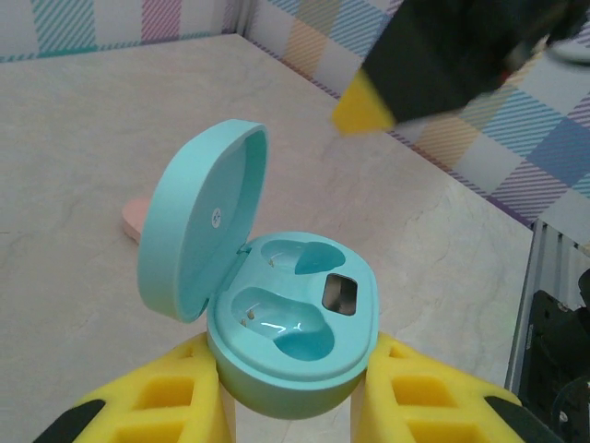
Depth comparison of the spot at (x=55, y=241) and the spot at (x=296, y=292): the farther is the spot at (x=55, y=241).
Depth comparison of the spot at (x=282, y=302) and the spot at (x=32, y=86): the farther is the spot at (x=32, y=86).
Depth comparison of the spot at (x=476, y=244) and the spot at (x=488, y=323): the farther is the spot at (x=476, y=244).
